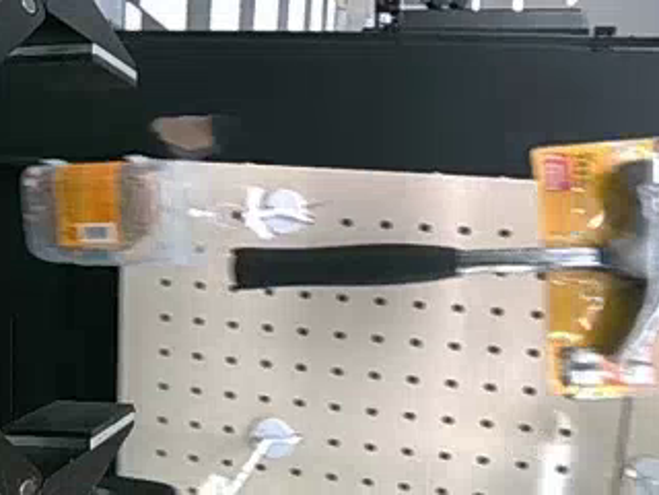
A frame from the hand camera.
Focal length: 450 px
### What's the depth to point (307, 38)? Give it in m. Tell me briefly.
Roughly 0.368m from the viewpoint.

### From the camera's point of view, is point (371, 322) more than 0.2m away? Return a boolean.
true

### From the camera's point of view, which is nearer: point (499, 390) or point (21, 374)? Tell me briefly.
Point (499, 390) is nearer.

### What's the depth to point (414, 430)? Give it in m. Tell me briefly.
It's about 0.344m away.

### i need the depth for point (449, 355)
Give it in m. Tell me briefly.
About 0.336m from the camera.

